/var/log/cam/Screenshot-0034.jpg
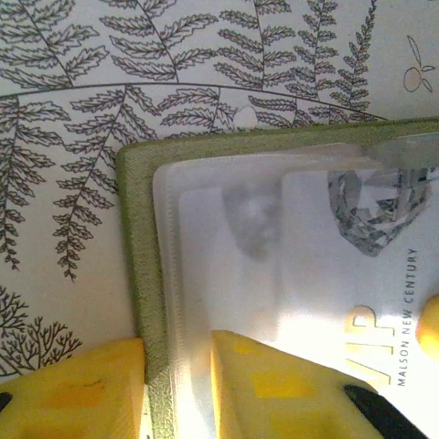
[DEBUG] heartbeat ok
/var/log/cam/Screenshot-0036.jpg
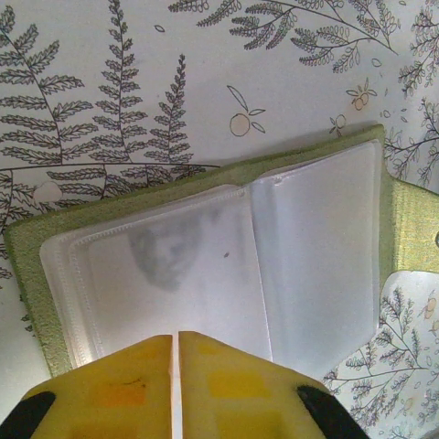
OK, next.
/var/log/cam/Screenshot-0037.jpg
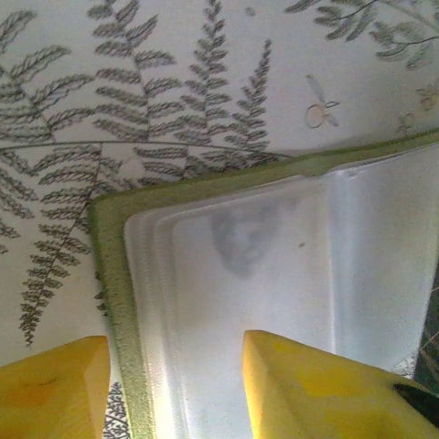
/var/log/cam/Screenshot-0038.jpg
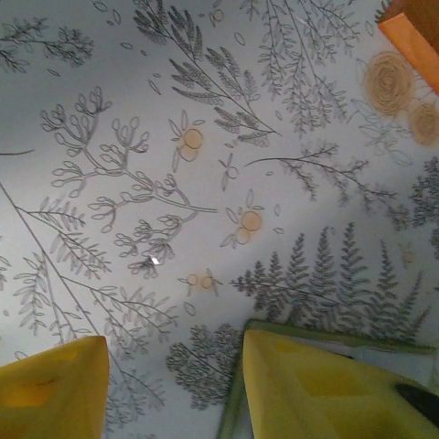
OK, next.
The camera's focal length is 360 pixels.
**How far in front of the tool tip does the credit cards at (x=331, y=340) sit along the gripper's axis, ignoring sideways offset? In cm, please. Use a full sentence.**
Depth-wise, along the approach, the credit cards at (x=331, y=340) lie in front of the fingers by 9.9cm.

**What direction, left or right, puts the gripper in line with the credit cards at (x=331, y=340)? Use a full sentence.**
Relative to my fingers, the credit cards at (x=331, y=340) are on my right.

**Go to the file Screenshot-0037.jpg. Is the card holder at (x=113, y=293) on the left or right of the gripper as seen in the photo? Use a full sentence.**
With respect to the fingers, the card holder at (x=113, y=293) is located on the left.

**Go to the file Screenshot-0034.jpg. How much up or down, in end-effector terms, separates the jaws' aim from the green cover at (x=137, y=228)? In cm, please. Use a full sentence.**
In the tool frame, the green cover at (x=137, y=228)'s up/down displacement from the approach line is 3.2cm up.

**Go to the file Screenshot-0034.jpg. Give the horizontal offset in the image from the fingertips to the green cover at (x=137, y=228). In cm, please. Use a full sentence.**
Seen from the wrist camera, the green cover at (x=137, y=228) is offset from the fingertips by 0.9cm left.

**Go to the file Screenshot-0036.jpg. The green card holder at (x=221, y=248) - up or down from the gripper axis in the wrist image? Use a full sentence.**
To line up on the green card holder at (x=221, y=248), the camera view shows the gripper should go up.

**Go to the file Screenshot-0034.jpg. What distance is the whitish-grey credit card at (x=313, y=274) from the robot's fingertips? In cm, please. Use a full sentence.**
The separation between the fingertips and the whitish-grey credit card at (x=313, y=274) measures 4.5cm.

